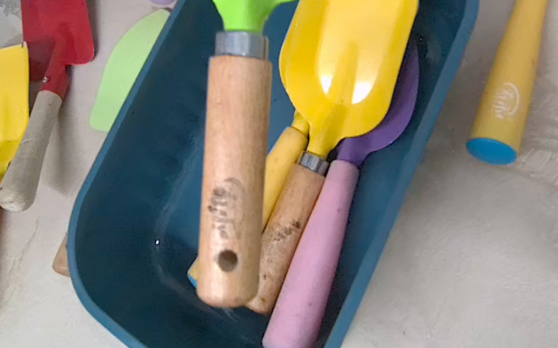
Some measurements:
Input: If you measured from the camera, would the spot at (517,235) or the spot at (196,39) be closer?
Output: Going with the spot at (517,235).
Input: Could you estimate how far the spot at (258,101) is from the camera?
Output: 16.7 cm from the camera.
Input: how much deeper in the frame is the spot at (66,203) than the spot at (432,294)
Output: Close to 10.6 cm.
Input: How far away does the spot at (291,251) sit from the point where this was shot?
Output: That's 27.3 cm.
Input: Compute the depth of the spot at (429,41) in camera coordinates.
Output: 28.5 cm from the camera.
Input: Estimate, in the real 3D scene, the distance from the spot at (66,203) to the spot at (432,294).
Output: About 26.7 cm apart.
Input: Tell me the distance between the spot at (517,235) and the spot at (291,251).
Output: Looks like 12.3 cm.
